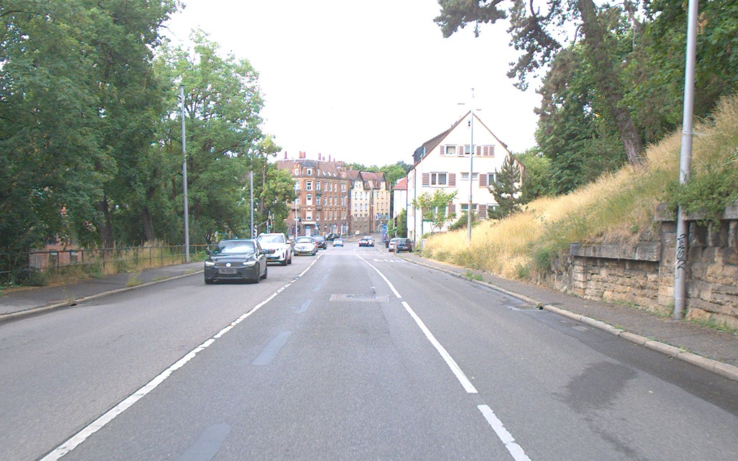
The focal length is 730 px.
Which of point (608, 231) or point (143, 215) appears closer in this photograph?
point (608, 231)

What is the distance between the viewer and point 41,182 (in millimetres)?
20517

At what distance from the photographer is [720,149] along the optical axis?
12.5 meters

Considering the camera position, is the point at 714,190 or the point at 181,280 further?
the point at 181,280

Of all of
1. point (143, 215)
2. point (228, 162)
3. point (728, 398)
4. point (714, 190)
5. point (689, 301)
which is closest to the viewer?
point (728, 398)

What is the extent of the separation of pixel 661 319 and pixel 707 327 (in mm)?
1089

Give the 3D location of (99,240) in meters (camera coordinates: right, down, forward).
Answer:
(-11.41, 0.41, 31.15)

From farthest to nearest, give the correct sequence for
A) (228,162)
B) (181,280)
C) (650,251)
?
(228,162) → (181,280) → (650,251)

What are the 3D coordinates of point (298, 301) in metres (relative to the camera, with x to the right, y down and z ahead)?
(-1.66, 1.59, 17.30)

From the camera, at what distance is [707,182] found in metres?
11.8

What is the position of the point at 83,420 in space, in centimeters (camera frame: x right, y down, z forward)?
(-241, 153, 620)

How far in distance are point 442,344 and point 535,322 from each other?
394 cm

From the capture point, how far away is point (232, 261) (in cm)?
2449

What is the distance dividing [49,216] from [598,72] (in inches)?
756

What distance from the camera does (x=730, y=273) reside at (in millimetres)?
11731

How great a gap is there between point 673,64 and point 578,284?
230 inches

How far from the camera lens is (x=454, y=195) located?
240 feet

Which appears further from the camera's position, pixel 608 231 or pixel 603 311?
pixel 608 231

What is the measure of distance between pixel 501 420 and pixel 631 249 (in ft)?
32.3

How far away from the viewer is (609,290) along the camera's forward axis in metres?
17.0

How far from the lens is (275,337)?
36.8 ft

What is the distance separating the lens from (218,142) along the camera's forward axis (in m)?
50.3

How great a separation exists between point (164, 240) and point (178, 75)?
528 inches
